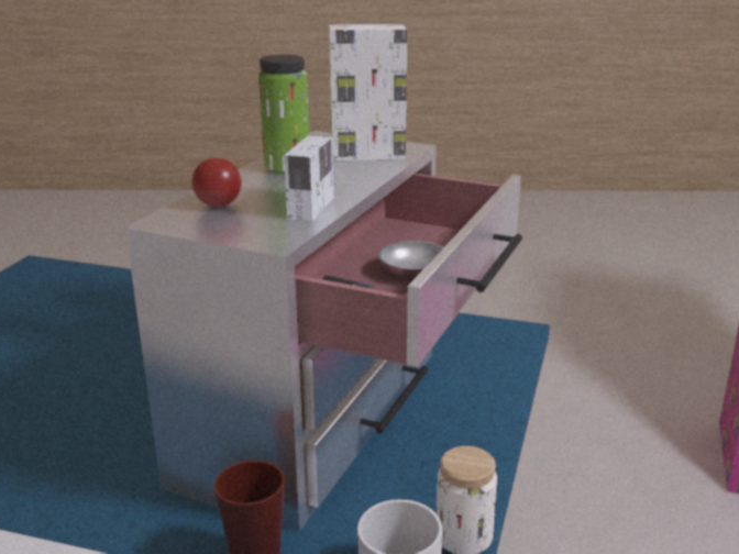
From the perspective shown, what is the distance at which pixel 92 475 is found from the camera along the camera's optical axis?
110.2 cm

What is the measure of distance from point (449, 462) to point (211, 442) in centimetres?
28.3

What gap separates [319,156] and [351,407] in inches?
12.57

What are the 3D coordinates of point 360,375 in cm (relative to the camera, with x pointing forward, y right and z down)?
(106.4, -1.2, 12.4)

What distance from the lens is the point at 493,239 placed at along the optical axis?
107.1 centimetres

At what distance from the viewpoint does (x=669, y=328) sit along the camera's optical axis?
2.80 meters

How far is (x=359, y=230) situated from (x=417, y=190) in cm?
11.1

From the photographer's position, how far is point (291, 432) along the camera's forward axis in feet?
3.10

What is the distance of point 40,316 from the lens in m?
1.51

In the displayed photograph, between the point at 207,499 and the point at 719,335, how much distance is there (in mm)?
2186

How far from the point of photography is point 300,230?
3.017ft

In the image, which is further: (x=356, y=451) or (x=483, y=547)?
(x=356, y=451)

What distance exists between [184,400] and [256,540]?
0.622 ft

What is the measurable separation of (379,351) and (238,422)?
20.4cm

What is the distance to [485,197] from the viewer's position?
1.18 meters

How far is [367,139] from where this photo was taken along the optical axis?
114.1cm

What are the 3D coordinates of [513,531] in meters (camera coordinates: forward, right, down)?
(1.922, 0.330, 0.585)

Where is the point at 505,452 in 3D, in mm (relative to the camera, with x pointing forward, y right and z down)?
(1134, 184, 238)

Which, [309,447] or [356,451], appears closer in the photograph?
[309,447]

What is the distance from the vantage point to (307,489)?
100.8cm
